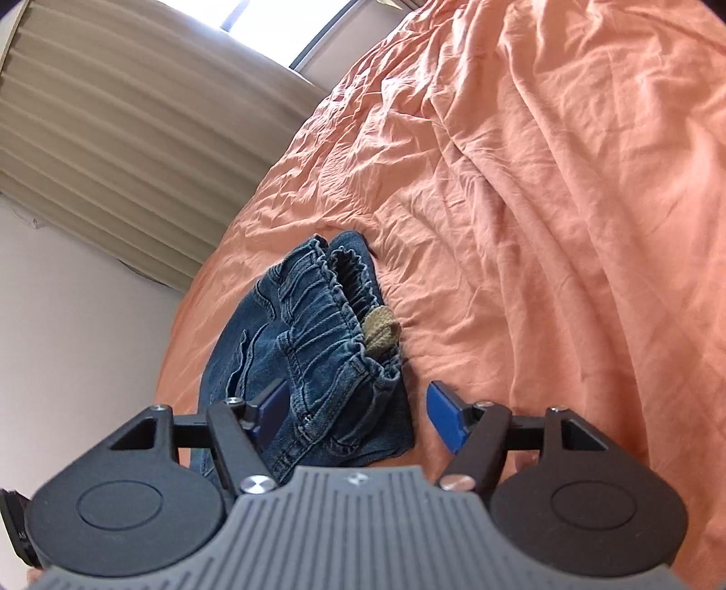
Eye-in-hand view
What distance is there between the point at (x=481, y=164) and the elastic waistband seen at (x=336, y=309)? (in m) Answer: about 0.126 m
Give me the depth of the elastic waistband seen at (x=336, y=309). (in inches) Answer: about 7.2 in
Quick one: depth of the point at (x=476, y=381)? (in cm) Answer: about 14.8 cm
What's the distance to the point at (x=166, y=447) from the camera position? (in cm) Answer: about 6.1 cm
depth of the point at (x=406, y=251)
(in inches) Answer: about 9.4 in
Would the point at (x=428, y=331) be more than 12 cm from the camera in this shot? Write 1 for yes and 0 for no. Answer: 1
